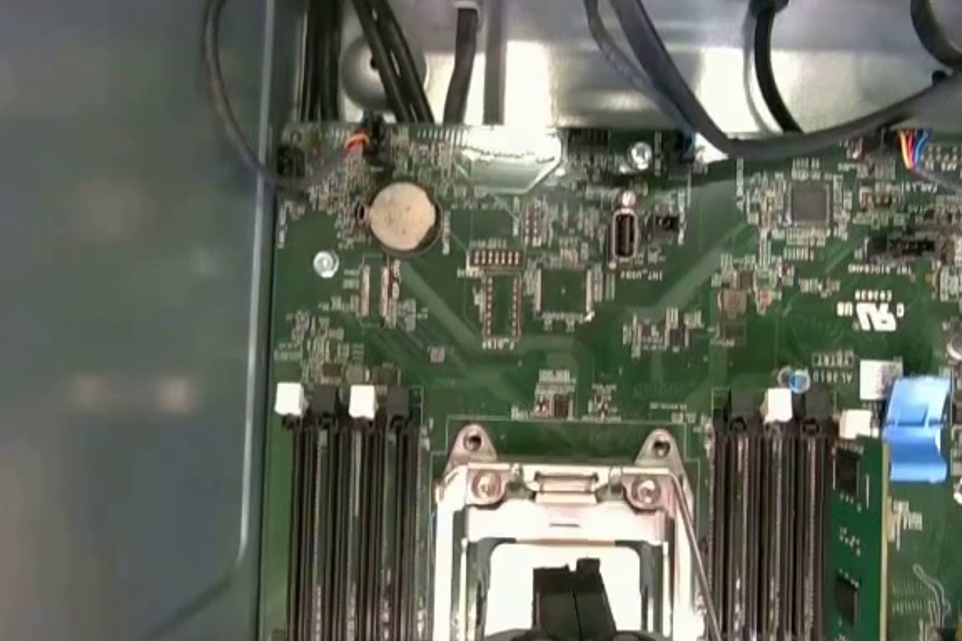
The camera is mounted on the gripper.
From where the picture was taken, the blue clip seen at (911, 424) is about 0.194 metres away.
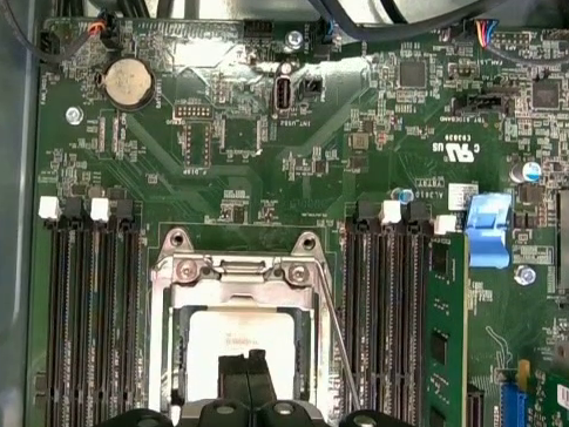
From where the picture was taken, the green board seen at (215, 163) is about 0.200 metres away.
